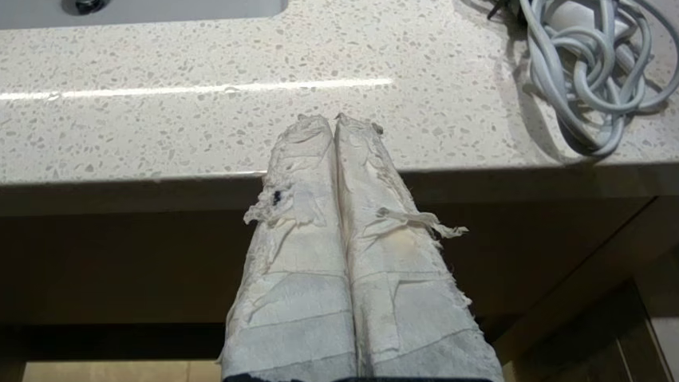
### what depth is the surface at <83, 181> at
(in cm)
28.1 centimetres

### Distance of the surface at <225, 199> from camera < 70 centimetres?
yes

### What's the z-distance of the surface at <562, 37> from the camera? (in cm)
30.9 centimetres

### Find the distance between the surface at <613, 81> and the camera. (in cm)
31.1 centimetres

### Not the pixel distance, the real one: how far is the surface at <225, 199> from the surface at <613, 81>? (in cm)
23.7 centimetres

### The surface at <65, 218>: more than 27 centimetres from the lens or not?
yes

